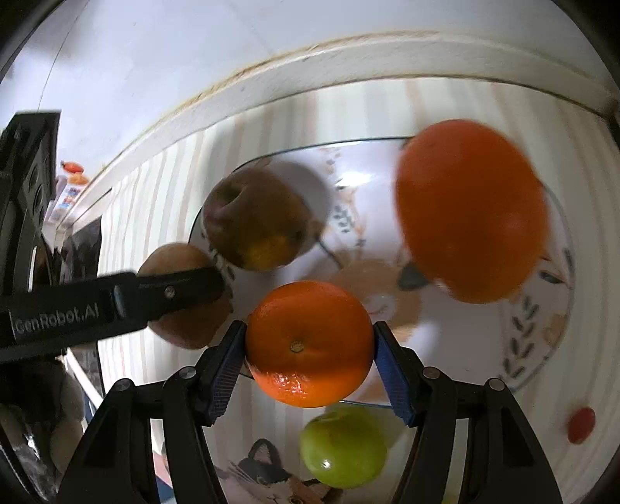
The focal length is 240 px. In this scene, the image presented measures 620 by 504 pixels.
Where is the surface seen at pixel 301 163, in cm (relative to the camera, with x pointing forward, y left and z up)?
(14.2, 0.5, 6.3)

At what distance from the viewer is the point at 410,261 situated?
12.3cm

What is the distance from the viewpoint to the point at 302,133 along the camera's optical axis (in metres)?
0.169

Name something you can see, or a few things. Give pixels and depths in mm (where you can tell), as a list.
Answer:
- held apple (182, 326): 102 mm
- green apple (343, 452): 96 mm
- orange (308, 343): 90 mm
- small red fruit (581, 425)

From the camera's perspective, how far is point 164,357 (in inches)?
8.22

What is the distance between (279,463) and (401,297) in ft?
0.536

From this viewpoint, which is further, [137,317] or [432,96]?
[432,96]

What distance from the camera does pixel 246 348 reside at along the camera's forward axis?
100 millimetres

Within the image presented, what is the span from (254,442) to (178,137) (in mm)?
337

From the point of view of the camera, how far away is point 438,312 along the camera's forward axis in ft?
0.371

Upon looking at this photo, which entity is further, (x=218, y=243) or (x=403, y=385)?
(x=218, y=243)

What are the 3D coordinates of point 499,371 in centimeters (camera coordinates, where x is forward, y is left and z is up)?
(9.1, -10.5, -5.9)

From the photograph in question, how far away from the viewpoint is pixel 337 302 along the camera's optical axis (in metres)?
0.100

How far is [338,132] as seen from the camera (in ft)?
0.516

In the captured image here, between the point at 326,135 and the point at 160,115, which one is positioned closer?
the point at 326,135

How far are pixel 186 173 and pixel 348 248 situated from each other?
0.200 metres

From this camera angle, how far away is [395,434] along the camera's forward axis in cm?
11.7

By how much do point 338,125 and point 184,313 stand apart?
16.1cm
